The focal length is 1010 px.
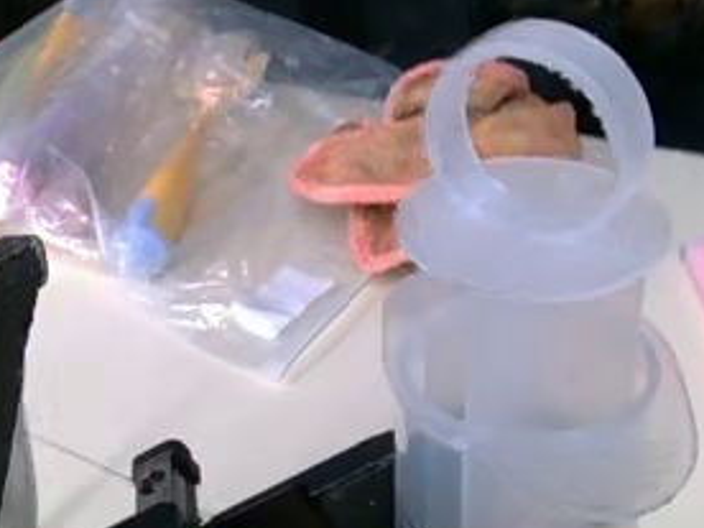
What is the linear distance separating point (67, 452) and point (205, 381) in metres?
0.08

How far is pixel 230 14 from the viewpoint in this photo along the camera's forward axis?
0.76m

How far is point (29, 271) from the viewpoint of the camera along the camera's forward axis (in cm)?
9.6

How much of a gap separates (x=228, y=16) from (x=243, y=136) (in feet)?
0.44

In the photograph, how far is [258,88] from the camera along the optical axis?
70.7 cm

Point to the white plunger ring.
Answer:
(547, 149)

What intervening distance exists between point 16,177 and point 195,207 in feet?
0.36

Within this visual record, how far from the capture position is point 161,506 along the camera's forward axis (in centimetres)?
18.9

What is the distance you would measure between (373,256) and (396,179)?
0.155ft

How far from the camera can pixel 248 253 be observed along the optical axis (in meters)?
0.59

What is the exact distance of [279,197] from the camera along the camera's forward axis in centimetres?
62.7

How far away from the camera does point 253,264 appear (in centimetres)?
58.6

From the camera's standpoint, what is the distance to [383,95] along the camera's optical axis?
69.7cm

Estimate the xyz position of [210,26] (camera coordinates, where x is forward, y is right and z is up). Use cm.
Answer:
(74.4, -10.5, 17.6)

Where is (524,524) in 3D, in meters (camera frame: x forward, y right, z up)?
(0.161, 0.026, -0.040)
